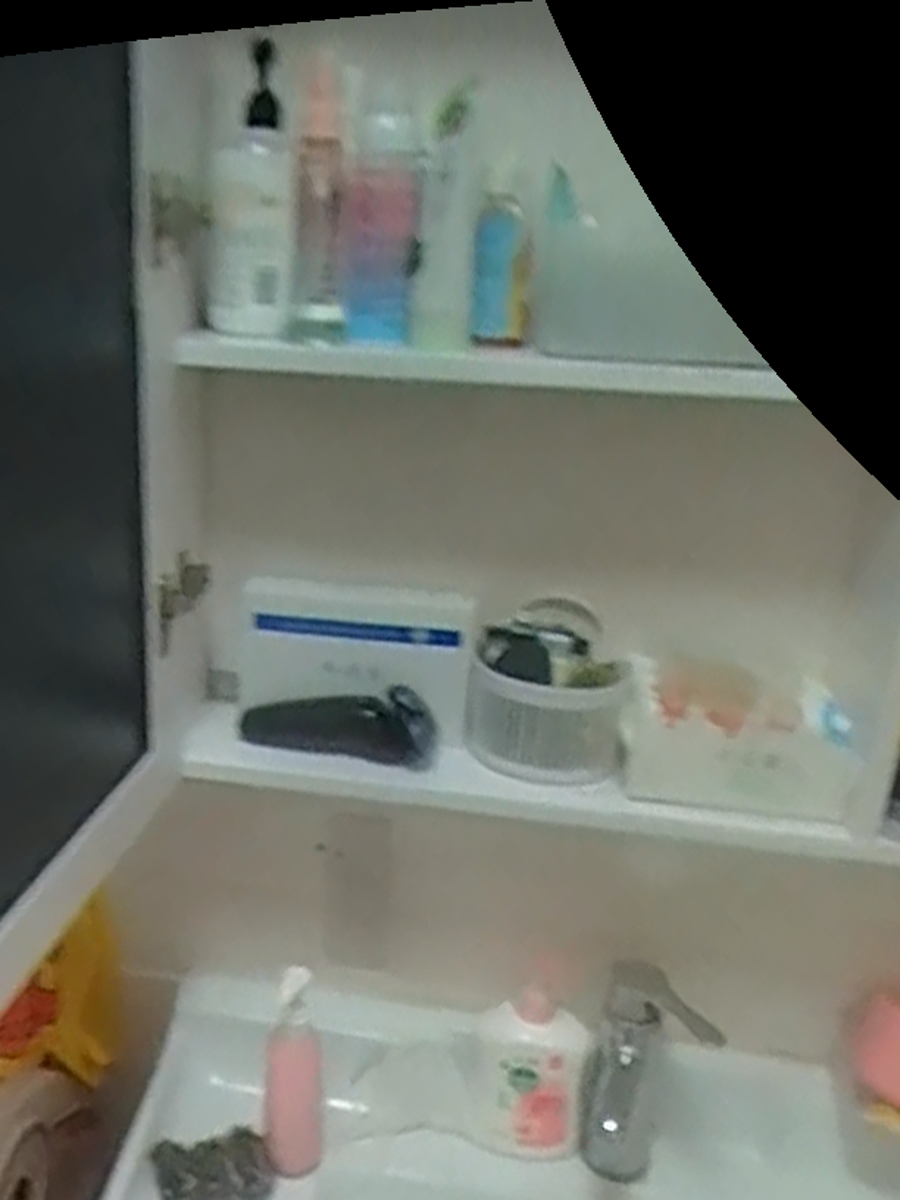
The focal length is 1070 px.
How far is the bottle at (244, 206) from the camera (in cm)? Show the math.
Opposite edges: (259, 37), (246, 337)
Real span ~ 21.1 cm
Apparent span = sqrt((259 - 246)**2 + (337 - 37)**2) = 300 px
Depth = focal length * real span / apparent span = 1070 * 21.1 / 300 = 75.3 cm
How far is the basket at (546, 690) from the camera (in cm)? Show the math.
Opposite edges: (551, 596), (552, 784)
Real span ~ 15.1 cm
Apparent span = sqrt((552 - 551)**2 + (784 - 596)**2) = 188 px
Depth = focal length * real span / apparent span = 1070 * 15.1 / 188 = 85.9 cm
